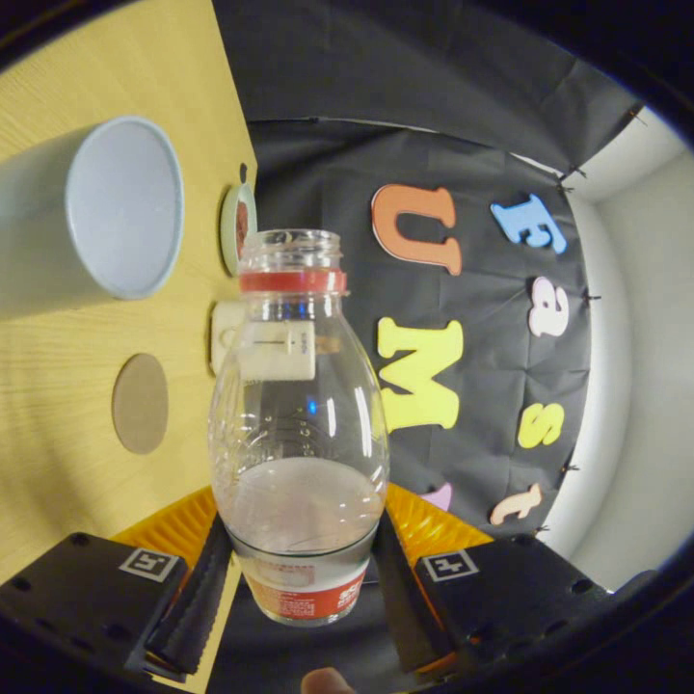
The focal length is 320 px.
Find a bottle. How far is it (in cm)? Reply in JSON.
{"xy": [300, 425], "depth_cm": 8.7}
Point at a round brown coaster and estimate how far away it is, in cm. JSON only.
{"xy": [139, 403], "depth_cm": 28.0}
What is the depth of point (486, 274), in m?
0.876
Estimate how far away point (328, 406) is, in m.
0.088
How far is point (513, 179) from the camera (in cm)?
86.9
